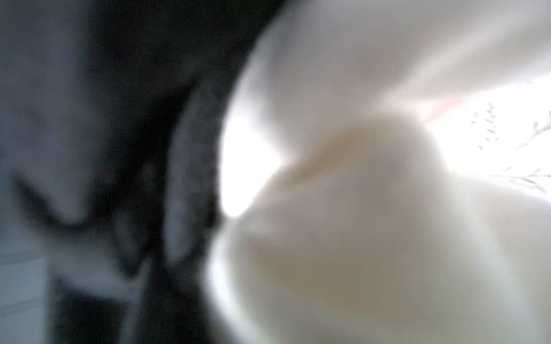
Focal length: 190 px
- Of the spot at pixel <337, 314> and the spot at pixel <490, 166>, which sits deeper in the scene?
- the spot at pixel <490, 166>
- From the viewpoint of this shot, is the spot at pixel <242, 302> under 9.5 cm away? True or false?
- true
- Of the spot at pixel <487, 148> and the spot at pixel <195, 322>, which lies nearer to the camera?
- the spot at pixel <195, 322>
- Need depth of the spot at pixel <469, 160> from the camera. Report lengths in cm.
- about 11.2 cm
- What distance separates the spot at pixel <490, 166> from the spot at pixel <487, 148>? Report lengths in cm.
- about 1.0 cm
- How far does the camera sit from the spot at pixel <319, 289>? Report lengths in cm.
- about 6.2 cm
- What is the direct line distance between the spot at pixel <319, 289> and the spot at pixel <337, 314>? Report lengths in cm.
- about 1.5 cm
